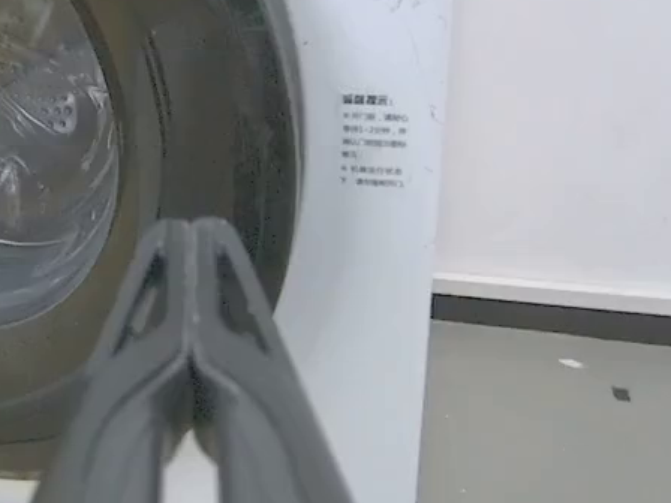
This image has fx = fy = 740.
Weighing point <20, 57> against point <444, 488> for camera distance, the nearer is point <20, 57>.
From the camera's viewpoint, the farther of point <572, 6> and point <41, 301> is point <572, 6>.
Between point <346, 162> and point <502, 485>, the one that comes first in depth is point <346, 162>.
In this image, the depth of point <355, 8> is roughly 31.5 cm.
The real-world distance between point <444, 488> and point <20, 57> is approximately 59.3 cm.
